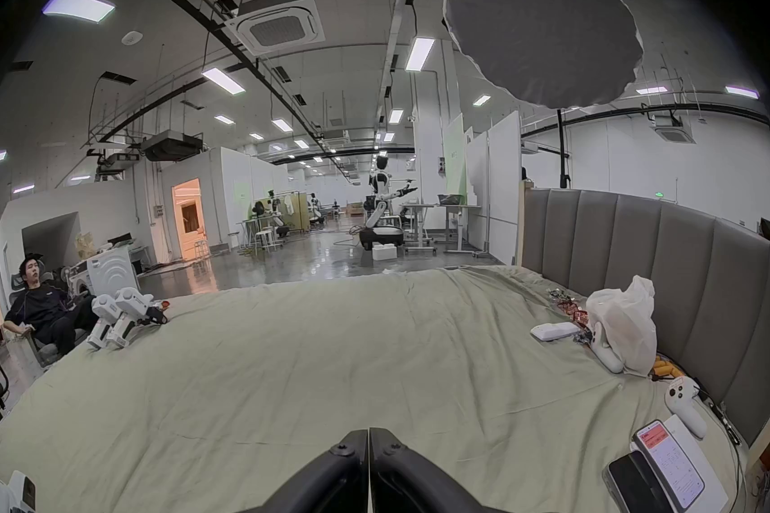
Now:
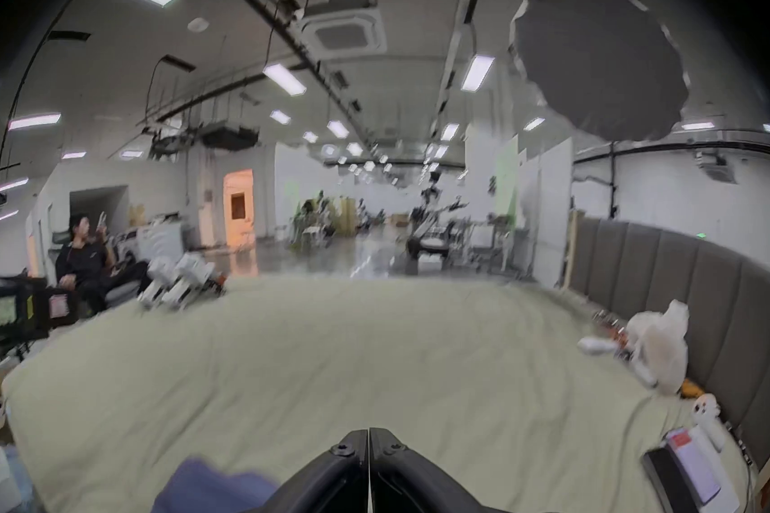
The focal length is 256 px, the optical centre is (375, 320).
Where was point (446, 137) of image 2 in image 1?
[393, 121]
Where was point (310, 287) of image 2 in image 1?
[249, 302]
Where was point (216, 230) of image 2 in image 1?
[169, 246]
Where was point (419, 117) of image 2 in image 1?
[365, 105]
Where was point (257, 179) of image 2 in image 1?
[205, 186]
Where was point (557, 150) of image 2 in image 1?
[504, 124]
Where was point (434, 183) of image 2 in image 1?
[382, 171]
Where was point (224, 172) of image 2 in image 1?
[172, 184]
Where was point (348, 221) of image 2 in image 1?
[301, 218]
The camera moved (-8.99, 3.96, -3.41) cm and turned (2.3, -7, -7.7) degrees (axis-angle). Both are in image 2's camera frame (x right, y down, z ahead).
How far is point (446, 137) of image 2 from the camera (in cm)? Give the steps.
Same point in image 1: (393, 121)
Lens distortion: too large to triangulate
Estimated depth ≈ 568.6 cm
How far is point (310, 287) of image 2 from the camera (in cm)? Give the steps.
Same point in image 1: (249, 302)
Lens distortion: too large to triangulate
Estimated depth ≈ 89.0 cm
